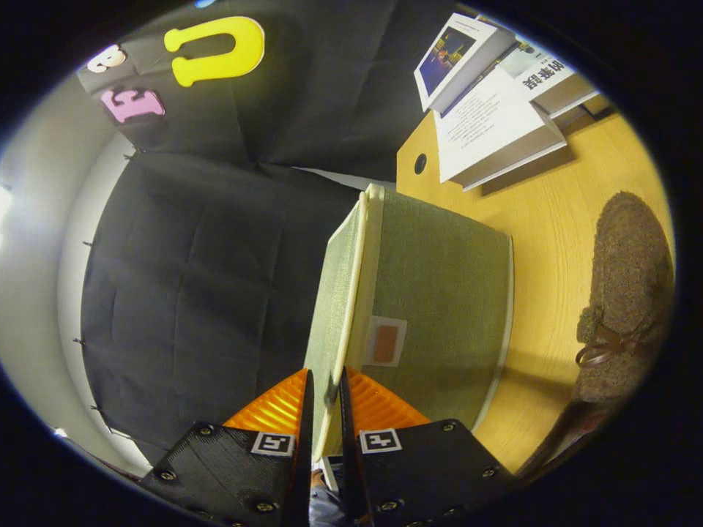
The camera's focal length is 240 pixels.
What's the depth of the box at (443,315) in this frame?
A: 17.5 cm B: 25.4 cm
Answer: A
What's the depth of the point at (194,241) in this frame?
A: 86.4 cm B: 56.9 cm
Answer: A
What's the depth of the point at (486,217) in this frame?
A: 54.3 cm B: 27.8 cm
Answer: B
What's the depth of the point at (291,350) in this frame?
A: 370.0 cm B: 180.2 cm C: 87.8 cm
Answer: C
